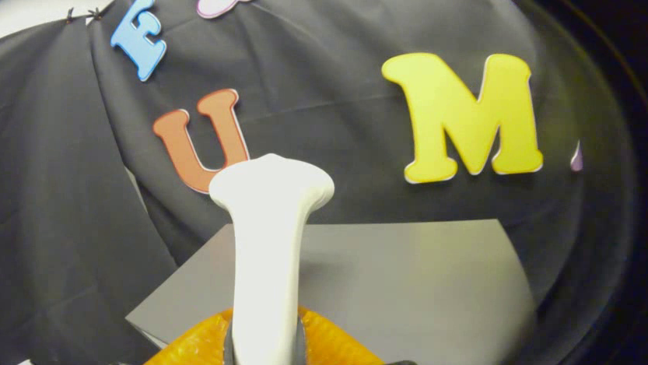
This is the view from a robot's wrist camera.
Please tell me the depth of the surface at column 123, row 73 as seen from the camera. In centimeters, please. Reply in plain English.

From where the picture was taken, the surface at column 123, row 73 is about 52.7 cm away.

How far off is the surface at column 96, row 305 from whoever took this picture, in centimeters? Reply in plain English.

Looking through the camera, the surface at column 96, row 305 is about 46.8 cm away.

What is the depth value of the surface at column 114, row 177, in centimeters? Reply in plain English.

The camera sees the surface at column 114, row 177 at a depth of 60.2 cm.

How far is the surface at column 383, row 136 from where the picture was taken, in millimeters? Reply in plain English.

The camera is separated from the surface at column 383, row 136 by 494 mm.

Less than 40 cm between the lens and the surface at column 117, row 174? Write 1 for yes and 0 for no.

0

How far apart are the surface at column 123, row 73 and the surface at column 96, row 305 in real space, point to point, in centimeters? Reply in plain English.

Going straight from the surface at column 123, row 73 to the surface at column 96, row 305 covers 87.0 cm.

